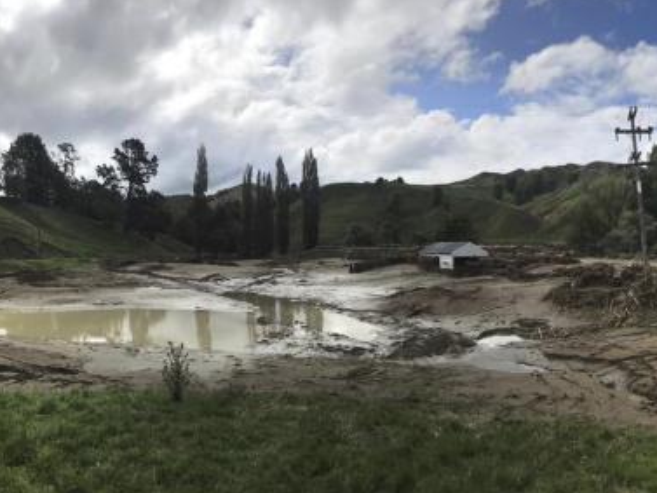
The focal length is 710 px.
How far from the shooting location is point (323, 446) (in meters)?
11.8

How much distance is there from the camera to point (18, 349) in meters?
22.4

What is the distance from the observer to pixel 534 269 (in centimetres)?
5166

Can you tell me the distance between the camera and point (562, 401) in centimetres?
1620

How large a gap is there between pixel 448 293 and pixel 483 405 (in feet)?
76.8

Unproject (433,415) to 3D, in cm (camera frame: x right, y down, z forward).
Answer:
(208, 337, 1427)

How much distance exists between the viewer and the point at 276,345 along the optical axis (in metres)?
27.7

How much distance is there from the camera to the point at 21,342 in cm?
2539

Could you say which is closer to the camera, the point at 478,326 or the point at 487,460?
the point at 487,460

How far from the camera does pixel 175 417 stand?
13.2 metres

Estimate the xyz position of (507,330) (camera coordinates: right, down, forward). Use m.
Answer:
(7.34, 3.43, 29.46)

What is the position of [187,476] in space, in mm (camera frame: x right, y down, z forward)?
(-2069, 3368, 10342)

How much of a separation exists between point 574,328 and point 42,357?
19748 mm

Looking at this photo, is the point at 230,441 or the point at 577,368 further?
the point at 577,368

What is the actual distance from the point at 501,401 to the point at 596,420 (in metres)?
2.30

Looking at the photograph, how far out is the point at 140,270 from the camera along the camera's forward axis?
253 ft

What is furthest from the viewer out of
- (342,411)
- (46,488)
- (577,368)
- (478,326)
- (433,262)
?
(433,262)

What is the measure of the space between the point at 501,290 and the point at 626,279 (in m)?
6.28

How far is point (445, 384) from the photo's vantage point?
1819 cm

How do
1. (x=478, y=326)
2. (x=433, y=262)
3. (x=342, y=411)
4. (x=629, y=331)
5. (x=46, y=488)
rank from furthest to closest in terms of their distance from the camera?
(x=433, y=262) → (x=478, y=326) → (x=629, y=331) → (x=342, y=411) → (x=46, y=488)

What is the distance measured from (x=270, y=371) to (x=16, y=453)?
10276 mm

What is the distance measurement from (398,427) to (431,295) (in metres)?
27.0

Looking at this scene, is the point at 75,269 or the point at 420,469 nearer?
the point at 420,469
